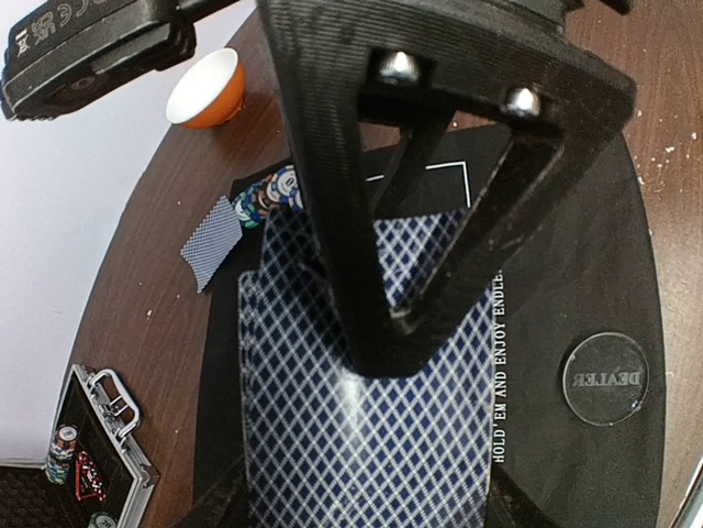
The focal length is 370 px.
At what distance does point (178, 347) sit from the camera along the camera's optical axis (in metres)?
0.348

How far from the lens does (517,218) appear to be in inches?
2.56

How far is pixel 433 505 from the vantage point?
72 millimetres

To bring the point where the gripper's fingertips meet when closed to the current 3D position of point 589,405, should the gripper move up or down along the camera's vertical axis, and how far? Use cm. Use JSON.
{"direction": "down", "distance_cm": 3.1}

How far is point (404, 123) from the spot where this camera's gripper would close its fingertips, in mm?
109

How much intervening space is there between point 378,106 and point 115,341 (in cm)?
45.2

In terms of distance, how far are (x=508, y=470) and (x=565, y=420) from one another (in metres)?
0.049

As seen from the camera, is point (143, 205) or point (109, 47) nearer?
point (109, 47)

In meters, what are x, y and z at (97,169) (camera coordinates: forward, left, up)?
(0.419, 0.377, 0.149)

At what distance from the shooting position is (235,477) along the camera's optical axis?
73 millimetres

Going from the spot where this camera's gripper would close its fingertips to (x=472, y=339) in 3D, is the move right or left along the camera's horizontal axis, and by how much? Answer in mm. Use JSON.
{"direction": "right", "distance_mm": 25}

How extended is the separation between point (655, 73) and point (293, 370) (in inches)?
15.07

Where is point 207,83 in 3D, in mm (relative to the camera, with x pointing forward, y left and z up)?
(417, 206, 255)

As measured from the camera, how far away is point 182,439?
0.316 metres

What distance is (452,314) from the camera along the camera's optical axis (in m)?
0.076

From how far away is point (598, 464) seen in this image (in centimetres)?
18.2

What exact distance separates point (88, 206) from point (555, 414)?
23.40 inches

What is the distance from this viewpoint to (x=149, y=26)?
67mm

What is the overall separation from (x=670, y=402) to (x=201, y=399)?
38.0 cm

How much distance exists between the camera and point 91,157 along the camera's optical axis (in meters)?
0.407

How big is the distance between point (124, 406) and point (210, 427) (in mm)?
153

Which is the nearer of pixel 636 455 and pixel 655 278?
pixel 636 455

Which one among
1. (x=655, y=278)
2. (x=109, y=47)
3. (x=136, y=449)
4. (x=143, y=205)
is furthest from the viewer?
(x=143, y=205)

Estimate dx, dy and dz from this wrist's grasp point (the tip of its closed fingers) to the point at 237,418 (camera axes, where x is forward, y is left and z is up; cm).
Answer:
(19.7, 10.8, -7.1)

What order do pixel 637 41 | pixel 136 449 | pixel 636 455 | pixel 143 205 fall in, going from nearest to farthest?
1. pixel 636 455
2. pixel 637 41
3. pixel 136 449
4. pixel 143 205

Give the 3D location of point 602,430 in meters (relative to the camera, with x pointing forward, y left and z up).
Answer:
(0.188, -0.154, -0.099)

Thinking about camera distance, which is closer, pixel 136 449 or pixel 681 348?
pixel 681 348
